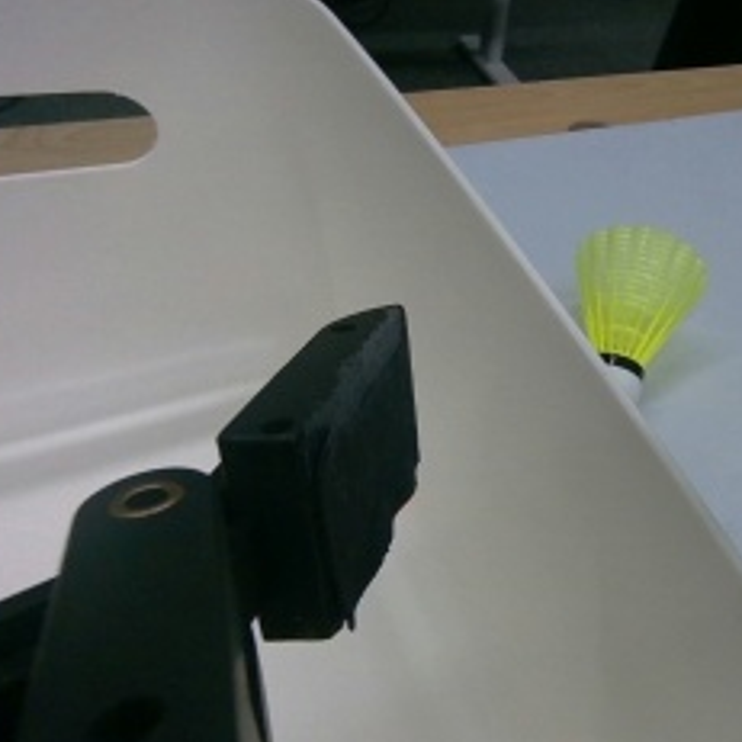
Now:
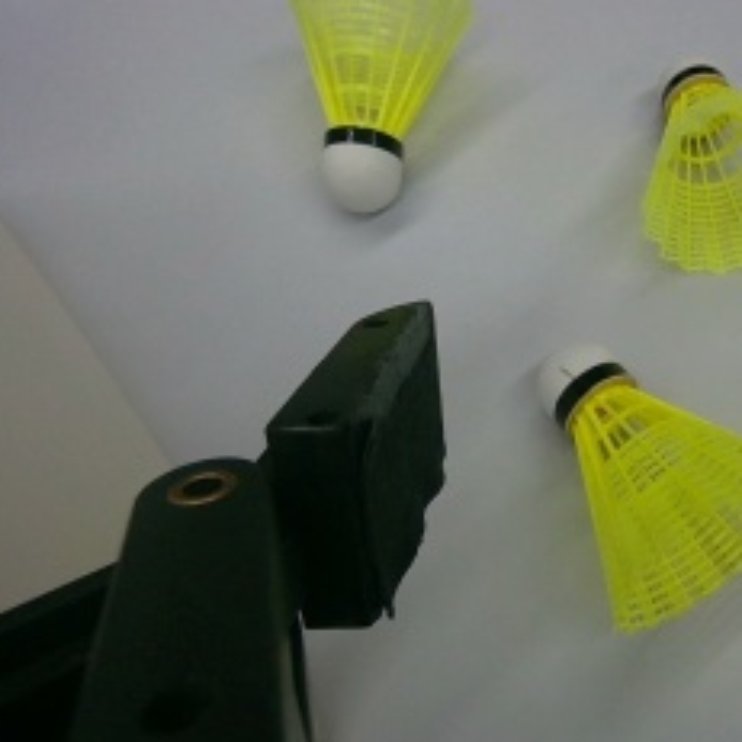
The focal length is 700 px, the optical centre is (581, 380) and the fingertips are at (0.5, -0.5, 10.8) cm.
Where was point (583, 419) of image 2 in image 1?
out of view
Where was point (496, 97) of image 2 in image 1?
[700, 355]
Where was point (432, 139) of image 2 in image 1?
[654, 377]
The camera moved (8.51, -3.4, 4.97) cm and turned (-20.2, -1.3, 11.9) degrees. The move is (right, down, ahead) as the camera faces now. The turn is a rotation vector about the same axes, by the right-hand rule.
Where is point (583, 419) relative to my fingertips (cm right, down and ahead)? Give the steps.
Same point in image 1: out of view, so can't triangulate
Depth by eye ≈ 20.1 cm
Right of the camera = (x - centre x) × depth / focal length = (583 - 581) × 20.1 / 700 = 0.1 cm
Down from the camera = (y - centre y) × depth / focal length = (419 - 380) × 20.1 / 700 = 1.1 cm
Offset = (right, down, depth) - fingertips = (0.1, 1.1, 20.1) - (0.5, -0.5, 10.8) = (-0.4, 1.6, 9.3) cm
Would the fingertips close on that exact spot? no
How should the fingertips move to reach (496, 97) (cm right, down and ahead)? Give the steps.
Same point in image 1: (700, 355)
Lens distortion: small
Corrected for the turn = (700, 355) rotated by (20.2, 1.3, -11.9) degrees = (692, 66)
Shift in x = 692 - 496 = 196 px
Pixels from centre = 692 - 581 = 111 px
Depth = (focal length × move right - pixels from centre × move ahead) / shift = (700 × 8.51 - 111 × 4.97) / 196 = (5957 - 551.67) / 196 = 5405.33 / 196 = 27.6 cm
Right of the camera = (x - centre x) × depth / focal length = (496 - 581) × 27.6 / 700 = -3.4 cm
Down from the camera = (y - centre y) × depth / focal length = (97 - 380) × 27.6 / 700 = -11.2 cm
Offset = (right, down, depth) - fingertips = (-3.4, -11.2, 27.6) - (0.5, -0.5, 10.8) = (-3.9, -10.7, 16.8) cm
Would the fingertips close on that exact spot? no
